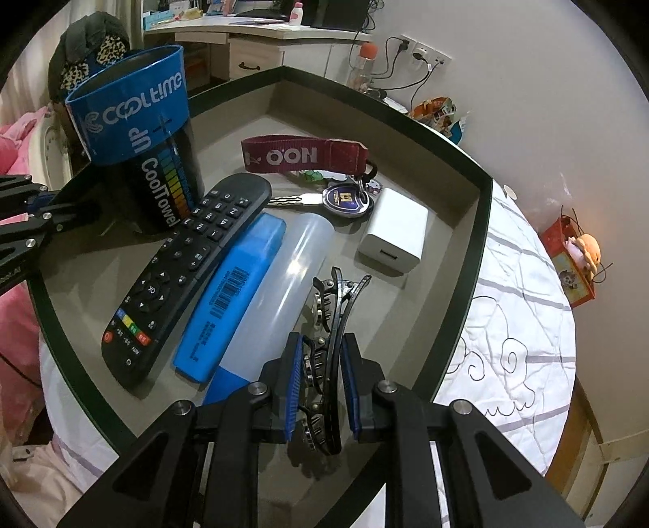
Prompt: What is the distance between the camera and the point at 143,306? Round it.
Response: It's 11 cm away.

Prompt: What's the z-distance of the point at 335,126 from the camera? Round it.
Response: Depth: 22 cm.

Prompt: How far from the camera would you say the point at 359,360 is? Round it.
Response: Approximately 9 cm.

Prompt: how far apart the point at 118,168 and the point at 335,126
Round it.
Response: Roughly 21 cm.

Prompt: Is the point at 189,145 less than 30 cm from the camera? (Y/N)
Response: Y

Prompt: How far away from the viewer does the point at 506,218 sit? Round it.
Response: I'd say 24 cm.

